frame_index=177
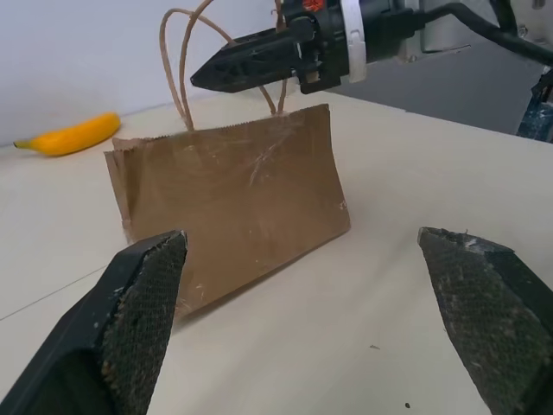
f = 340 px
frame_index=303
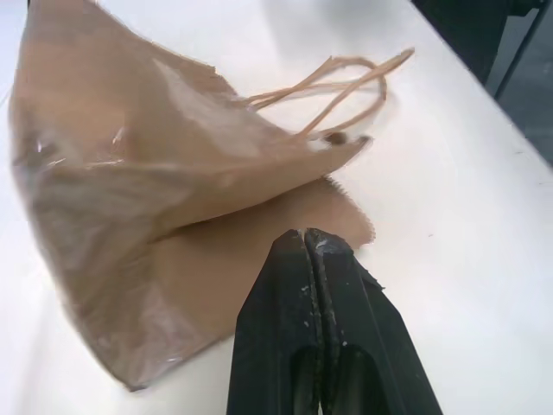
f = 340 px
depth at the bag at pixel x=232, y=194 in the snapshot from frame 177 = 27.7 centimeters
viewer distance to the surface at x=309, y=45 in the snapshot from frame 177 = 21.1 centimeters
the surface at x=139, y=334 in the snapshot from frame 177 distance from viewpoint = 6.9 centimeters
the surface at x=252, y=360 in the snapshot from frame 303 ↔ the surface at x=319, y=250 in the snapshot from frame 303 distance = 2.9 centimeters
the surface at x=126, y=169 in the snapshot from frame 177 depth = 23.0 centimeters
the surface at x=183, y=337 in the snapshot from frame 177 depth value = 25.1 centimeters
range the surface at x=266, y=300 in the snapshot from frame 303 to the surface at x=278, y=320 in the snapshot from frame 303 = 0.7 centimeters
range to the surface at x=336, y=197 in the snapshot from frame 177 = 33.7 centimeters
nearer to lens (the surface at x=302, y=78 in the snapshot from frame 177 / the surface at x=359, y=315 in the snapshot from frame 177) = the surface at x=302, y=78 in the snapshot from frame 177
